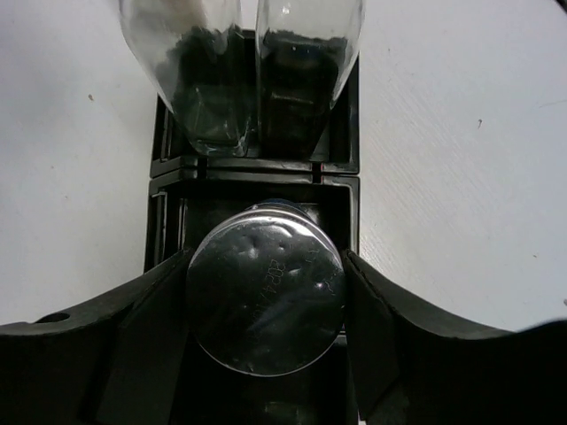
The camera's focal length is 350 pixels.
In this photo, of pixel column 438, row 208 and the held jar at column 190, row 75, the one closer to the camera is the held jar at column 190, row 75.
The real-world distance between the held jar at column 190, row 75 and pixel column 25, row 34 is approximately 283 mm.
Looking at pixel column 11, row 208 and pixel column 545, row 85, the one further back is pixel column 545, row 85.
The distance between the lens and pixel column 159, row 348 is 102 mm.
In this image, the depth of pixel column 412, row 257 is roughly 349 mm.
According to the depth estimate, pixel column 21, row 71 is 347 mm from the camera.
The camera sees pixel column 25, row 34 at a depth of 352 mm.
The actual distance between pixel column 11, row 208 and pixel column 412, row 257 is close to 395 mm.
